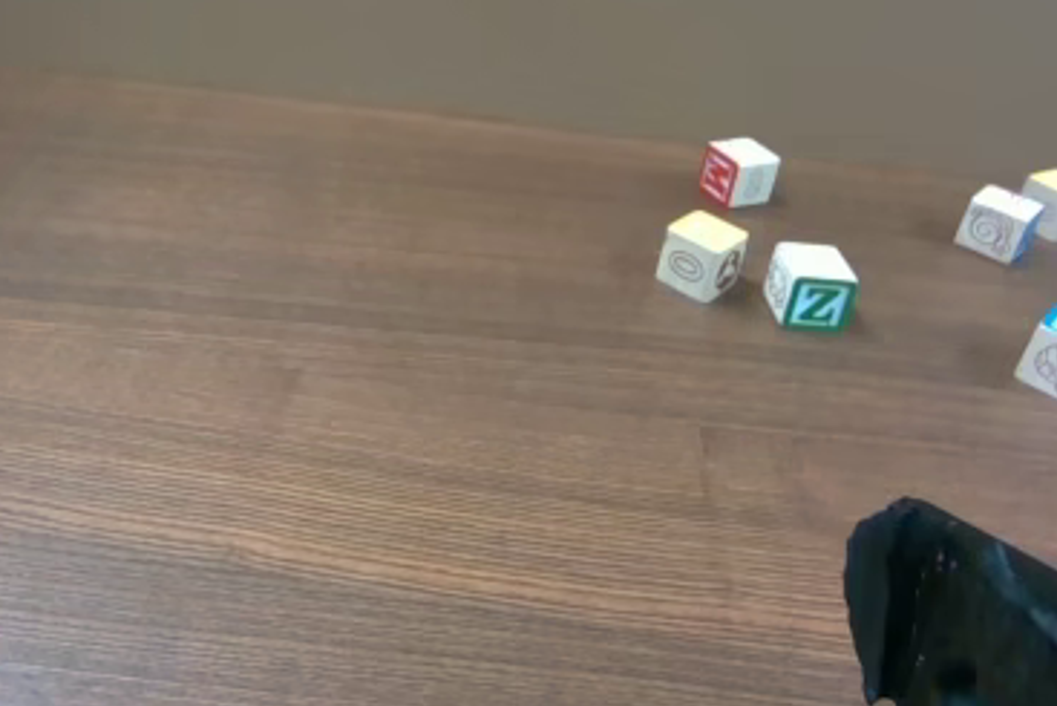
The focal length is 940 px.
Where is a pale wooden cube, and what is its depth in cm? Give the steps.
Position in the image: (701, 257)
Edge pixels: (684, 291), (717, 220)
Span in the image = √((717 − 684)² + (291 − 220)²) = 78 px
Physical span ≈ 3.8 cm
Depth = focal length × physical span ÷ span in the image = 940 × 3.8 ÷ 78 = 45.8 cm
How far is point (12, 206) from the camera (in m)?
0.490
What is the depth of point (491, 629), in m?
0.289
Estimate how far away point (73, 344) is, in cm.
39.3
